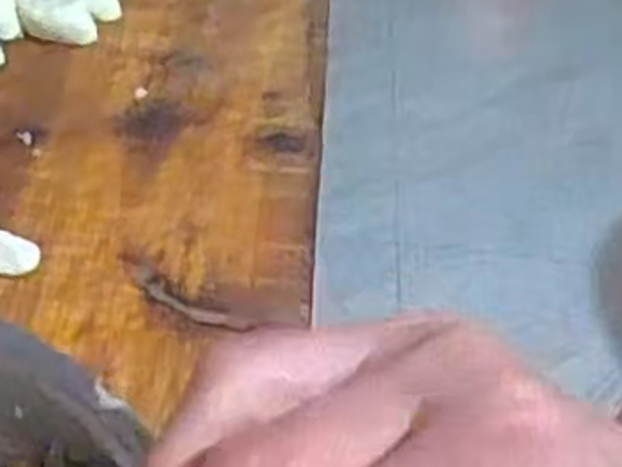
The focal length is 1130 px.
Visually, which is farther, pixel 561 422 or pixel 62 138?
pixel 62 138

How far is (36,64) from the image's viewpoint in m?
0.596

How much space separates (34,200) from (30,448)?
206mm

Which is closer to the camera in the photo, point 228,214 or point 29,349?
point 29,349

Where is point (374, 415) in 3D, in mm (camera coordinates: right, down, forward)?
(12, 36, 225)

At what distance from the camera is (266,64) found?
616 millimetres

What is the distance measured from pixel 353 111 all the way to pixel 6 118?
1.512 meters

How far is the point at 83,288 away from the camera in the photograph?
18.21 inches

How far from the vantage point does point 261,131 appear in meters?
0.565

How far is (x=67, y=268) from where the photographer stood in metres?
0.471

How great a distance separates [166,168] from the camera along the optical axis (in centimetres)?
53.4

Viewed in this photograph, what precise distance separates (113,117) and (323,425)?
0.365 m

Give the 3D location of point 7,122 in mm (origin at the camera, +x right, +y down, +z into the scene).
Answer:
(-147, -54, 544)

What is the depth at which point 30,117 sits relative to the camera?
0.552 metres

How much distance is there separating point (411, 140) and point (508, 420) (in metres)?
1.798

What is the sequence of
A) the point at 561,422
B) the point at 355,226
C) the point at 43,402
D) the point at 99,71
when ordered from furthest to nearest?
the point at 355,226 > the point at 99,71 > the point at 43,402 > the point at 561,422

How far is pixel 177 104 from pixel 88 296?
150mm

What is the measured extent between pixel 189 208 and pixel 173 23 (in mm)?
170

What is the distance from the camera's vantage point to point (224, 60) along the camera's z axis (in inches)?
24.25

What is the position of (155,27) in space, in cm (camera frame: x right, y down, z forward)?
(-8.8, -11.7, 63.8)

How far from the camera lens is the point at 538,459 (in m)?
0.208

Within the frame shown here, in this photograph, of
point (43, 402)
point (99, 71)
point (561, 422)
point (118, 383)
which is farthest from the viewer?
point (99, 71)

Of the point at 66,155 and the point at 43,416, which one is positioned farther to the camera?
the point at 66,155
